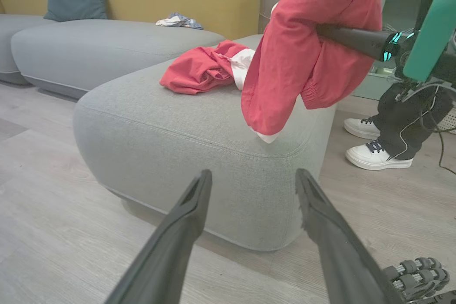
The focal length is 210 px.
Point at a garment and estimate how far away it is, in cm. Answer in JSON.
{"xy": [402, 137], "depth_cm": 78.9}
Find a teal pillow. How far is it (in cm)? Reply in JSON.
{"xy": [86, 11], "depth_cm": 133.4}
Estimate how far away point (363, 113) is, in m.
1.278
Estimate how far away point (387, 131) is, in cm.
83.0
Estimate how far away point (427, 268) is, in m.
0.352
